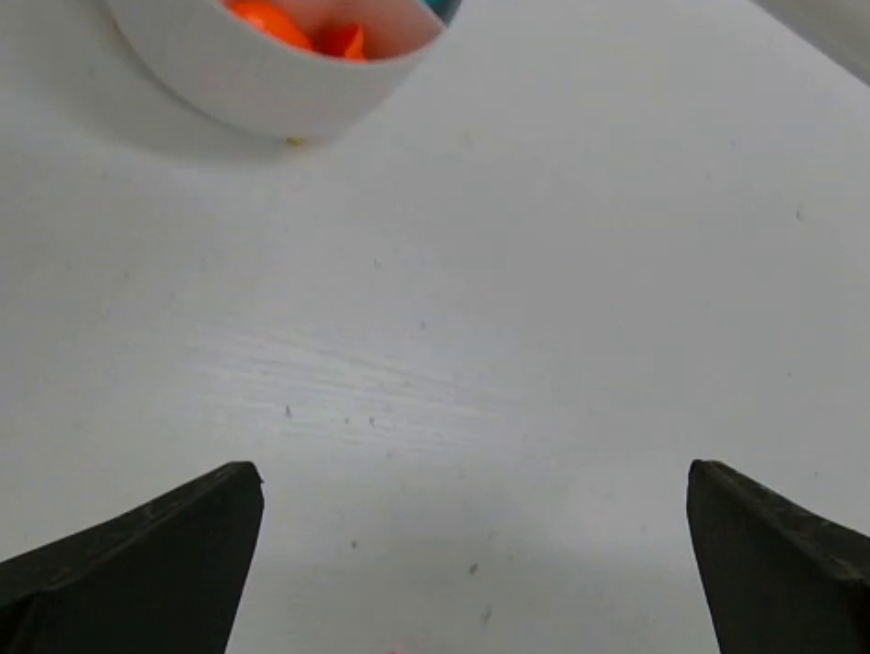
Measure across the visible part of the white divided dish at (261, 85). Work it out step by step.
Physical span ≈ 12.9 cm
Edges: (131, 43), (435, 43)
Apparent span = 435 - 131 = 304 px
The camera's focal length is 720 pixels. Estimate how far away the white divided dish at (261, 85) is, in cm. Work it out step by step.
Depth = focal length · physical span / apparent span = 720 · 12.9 / 304 = 30.6 cm
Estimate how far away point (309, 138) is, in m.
0.373
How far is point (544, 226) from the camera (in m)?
0.452
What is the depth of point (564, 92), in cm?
47.9
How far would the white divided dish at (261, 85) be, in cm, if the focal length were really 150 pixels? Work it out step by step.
Depth = focal length · physical span / apparent span = 150 · 12.9 / 304 = 6.4 cm
